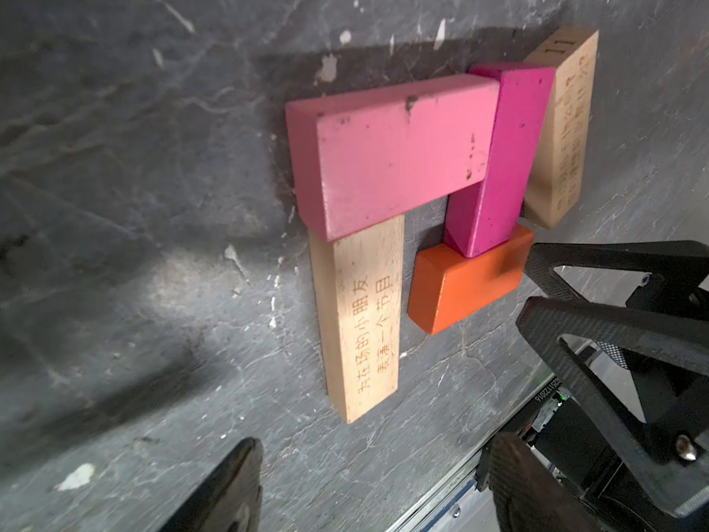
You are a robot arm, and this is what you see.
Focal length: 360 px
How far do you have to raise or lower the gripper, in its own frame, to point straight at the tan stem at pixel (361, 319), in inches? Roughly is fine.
Up: 1 inch.
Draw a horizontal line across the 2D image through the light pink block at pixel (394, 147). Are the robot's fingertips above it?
No.
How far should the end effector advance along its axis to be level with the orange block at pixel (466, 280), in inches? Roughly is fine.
2 inches.
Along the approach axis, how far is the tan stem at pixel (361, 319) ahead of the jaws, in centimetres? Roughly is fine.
3 centimetres.
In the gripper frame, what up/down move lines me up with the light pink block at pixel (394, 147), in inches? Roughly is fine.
Up: 3 inches.
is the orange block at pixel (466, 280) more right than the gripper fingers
Yes.
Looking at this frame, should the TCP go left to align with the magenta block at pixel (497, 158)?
No.
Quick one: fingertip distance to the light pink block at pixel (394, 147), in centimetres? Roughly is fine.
8 centimetres.
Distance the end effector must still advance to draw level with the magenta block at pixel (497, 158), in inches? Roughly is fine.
2 inches.
